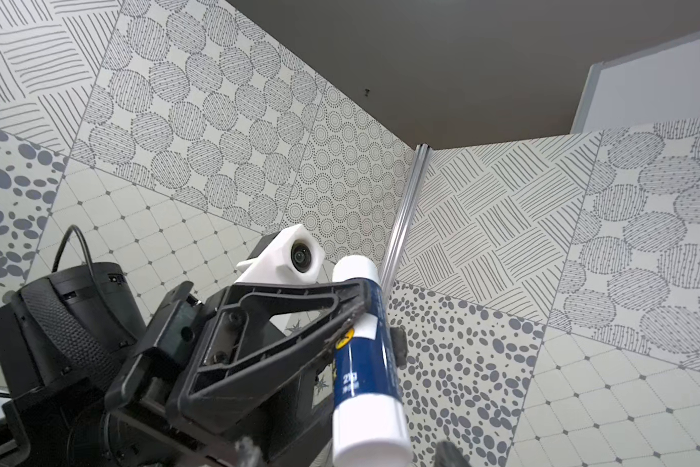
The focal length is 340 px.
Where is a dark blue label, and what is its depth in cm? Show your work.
Location: (365, 367)
Endpoints: (337, 344), (390, 340)
Size in pixels = sqrt((390 - 337)^2 + (344 - 340)^2) = 53 px
Real size: about 2.0 cm
Distance from the camera = focal length * real size / size in pixels = 340 * 2.0 / 53 = 12.8 cm
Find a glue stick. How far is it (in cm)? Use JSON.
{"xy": [372, 443], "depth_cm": 10.0}
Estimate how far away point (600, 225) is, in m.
0.554
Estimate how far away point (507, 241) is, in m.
0.676
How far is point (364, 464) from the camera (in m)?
0.104
